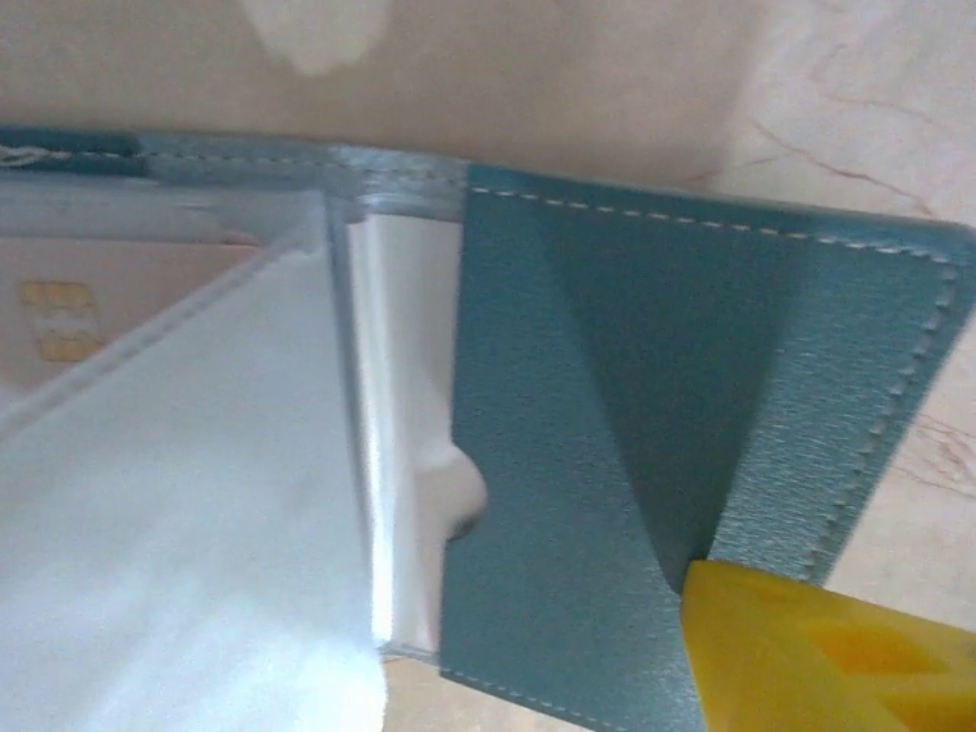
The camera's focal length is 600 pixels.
Before approaching the whitish-pink credit card near (109, 307), how far must I move horizontally and vertically to be lined up? 4.9 centimeters to the left; 4.6 centimeters up
How far in front of the end effector tip, along its axis, is the sleeve near (400, 458)? 1.5 centimeters
Estimate how far from the lens the whitish-pink credit card near (109, 307) is. 7.6 centimeters
Please say if the sleeve near (400, 458) is on the left or right of the tool. left
Which way in the onboard image, up or down, gets the tool pointing at the sleeve near (400, 458)? up
